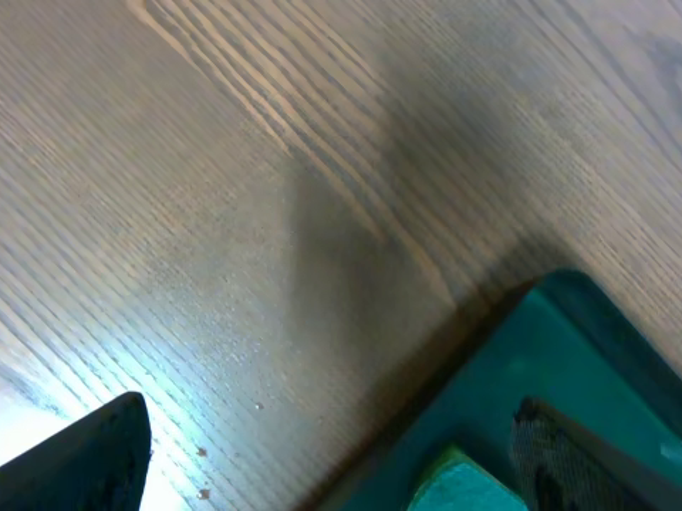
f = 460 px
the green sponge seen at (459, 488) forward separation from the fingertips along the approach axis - 8.9cm
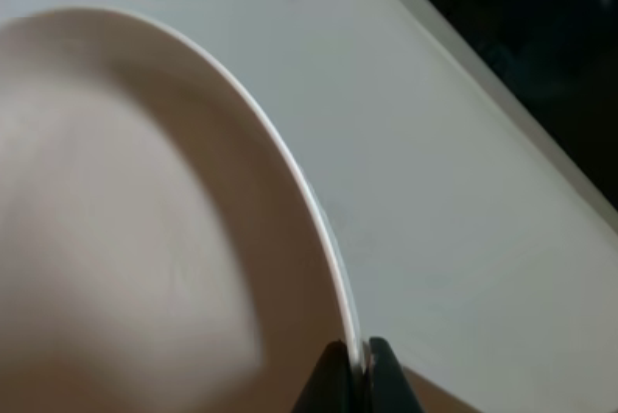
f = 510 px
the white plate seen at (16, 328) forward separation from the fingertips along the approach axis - 4.0cm
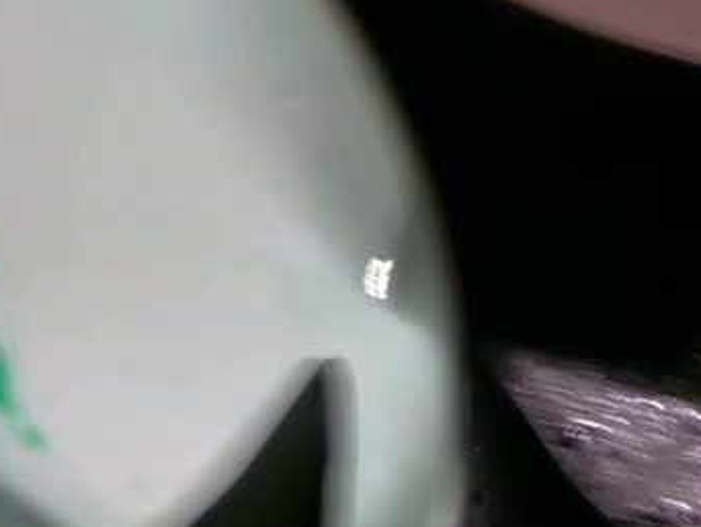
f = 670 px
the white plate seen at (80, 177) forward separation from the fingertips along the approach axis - 5.0cm
